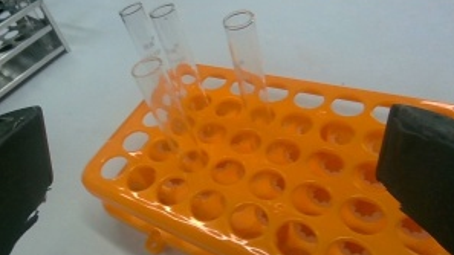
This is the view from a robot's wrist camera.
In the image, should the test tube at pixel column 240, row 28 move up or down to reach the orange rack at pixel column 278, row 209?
Down

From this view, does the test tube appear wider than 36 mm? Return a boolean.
False

